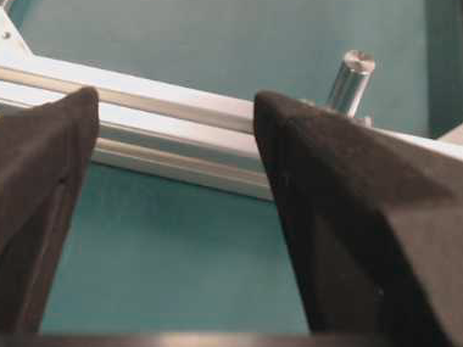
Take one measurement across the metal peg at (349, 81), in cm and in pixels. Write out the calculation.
Actual size ≈ 1.2 cm
Edge pixels: (337, 76), (366, 88)
Size in pixels = √((366 − 337)² + (88 − 76)²) = 31 px
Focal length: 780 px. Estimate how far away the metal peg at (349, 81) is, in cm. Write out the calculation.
Distance = focal length × actual size / size in pixels = 780 × 1.2 / 31 = 30.2 cm
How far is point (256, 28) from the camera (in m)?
0.42
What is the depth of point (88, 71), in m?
0.36
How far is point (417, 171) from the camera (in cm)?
9.2
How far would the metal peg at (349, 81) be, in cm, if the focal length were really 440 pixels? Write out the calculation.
Distance = focal length × actual size / size in pixels = 440 × 1.2 / 31 = 17.0 cm
